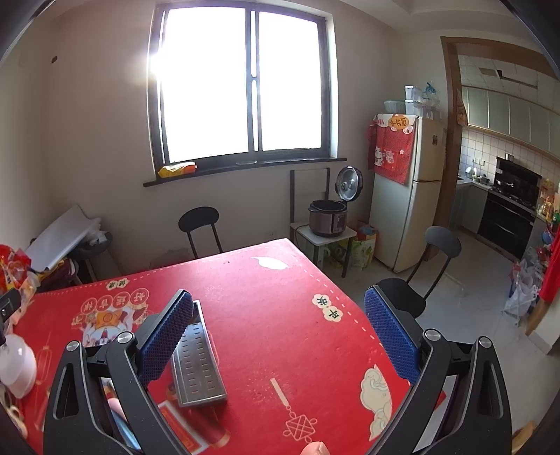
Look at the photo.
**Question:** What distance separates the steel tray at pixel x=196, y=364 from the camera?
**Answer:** 0.40 m.

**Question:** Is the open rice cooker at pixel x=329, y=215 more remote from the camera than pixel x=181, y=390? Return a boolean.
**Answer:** True

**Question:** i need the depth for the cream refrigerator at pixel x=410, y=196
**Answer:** 1.45 m.

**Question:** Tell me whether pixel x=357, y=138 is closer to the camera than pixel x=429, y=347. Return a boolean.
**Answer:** False

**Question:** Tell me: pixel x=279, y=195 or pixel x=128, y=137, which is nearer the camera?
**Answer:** Pixel x=128, y=137.

